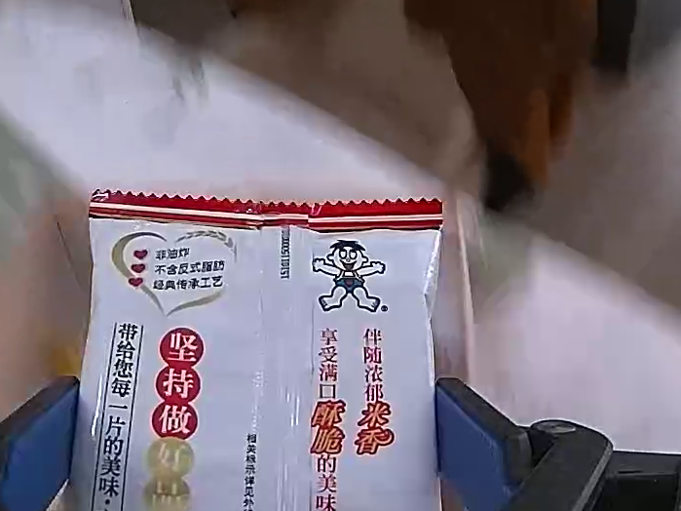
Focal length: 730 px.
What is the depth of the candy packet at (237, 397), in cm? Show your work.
True size ~ 6.0 cm
Edge pixels: (81, 393), (431, 402)
Size in pixels = sqrt((431 - 81)**2 + (402 - 393)**2) = 350 px
Depth = focal length * true size / size in pixels = 730 * 6.0 / 350 = 12.5 cm
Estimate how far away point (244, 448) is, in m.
0.116
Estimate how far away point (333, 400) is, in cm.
12.0
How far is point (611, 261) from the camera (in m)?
1.404
